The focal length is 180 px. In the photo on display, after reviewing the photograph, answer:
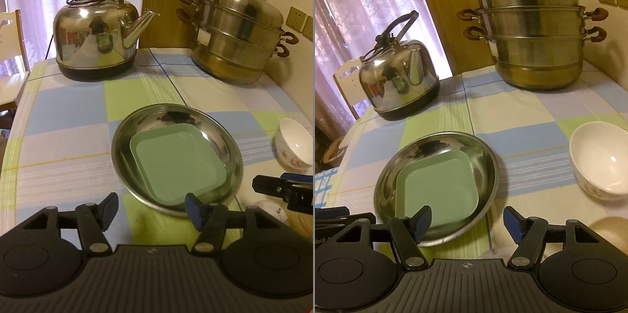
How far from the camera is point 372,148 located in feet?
1.387

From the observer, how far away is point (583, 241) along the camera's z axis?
6.9 centimetres

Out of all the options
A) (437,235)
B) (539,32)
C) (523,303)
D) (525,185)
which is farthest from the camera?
(539,32)

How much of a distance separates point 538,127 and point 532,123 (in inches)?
0.72

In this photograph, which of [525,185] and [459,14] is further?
[459,14]

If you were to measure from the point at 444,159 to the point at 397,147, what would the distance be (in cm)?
14.3

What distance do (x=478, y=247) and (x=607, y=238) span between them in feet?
0.588

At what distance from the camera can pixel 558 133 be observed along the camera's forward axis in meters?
0.309

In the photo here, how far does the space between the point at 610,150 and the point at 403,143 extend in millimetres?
416

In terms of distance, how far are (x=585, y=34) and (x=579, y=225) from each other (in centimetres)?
44.4

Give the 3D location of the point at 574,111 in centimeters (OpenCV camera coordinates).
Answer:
(22.2, -9.9, 33.4)

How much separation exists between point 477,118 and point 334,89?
1.632 meters

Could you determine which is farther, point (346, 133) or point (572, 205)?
point (346, 133)

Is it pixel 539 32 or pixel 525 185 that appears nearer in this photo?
pixel 525 185

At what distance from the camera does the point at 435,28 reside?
46.1 cm

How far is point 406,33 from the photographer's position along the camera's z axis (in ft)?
3.517

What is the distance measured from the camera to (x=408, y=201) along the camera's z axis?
0.286 metres

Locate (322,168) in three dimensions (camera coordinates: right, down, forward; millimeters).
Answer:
(-1604, 102, 1443)

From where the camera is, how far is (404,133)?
0.427 meters

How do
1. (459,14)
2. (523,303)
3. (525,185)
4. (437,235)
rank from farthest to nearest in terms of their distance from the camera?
(459,14), (525,185), (437,235), (523,303)

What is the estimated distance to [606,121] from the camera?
0.296 m

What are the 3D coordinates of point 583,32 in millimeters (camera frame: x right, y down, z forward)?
(259, -292, 281)

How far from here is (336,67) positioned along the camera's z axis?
1089 mm
